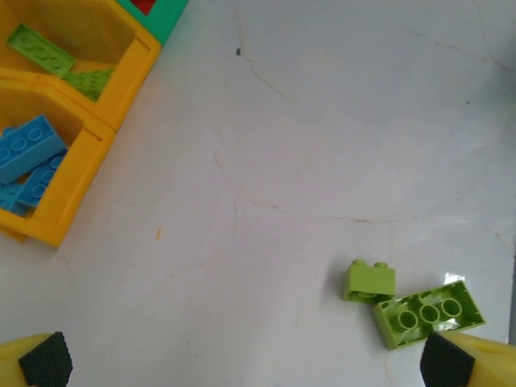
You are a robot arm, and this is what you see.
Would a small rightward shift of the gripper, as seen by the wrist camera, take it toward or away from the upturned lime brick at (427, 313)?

toward

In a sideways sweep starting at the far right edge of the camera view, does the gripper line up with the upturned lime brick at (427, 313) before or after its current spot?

before

